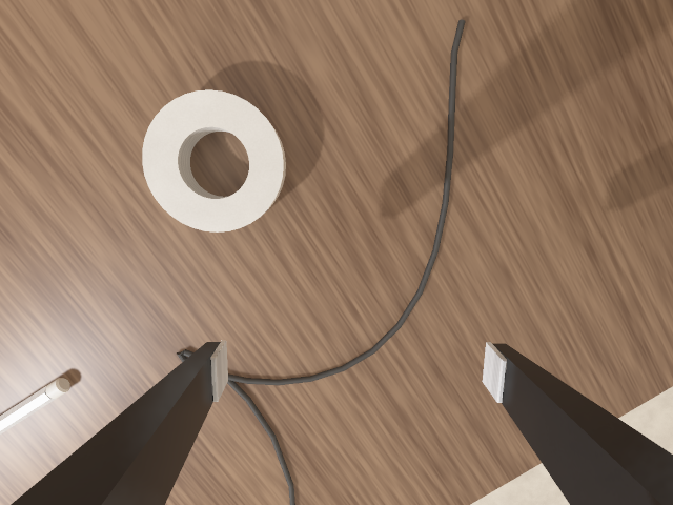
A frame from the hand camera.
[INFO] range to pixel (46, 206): 20 centimetres.
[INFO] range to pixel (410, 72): 20 centimetres.
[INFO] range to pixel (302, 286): 21 centimetres.
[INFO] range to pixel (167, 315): 21 centimetres.
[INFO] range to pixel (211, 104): 18 centimetres.
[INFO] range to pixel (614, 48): 20 centimetres.
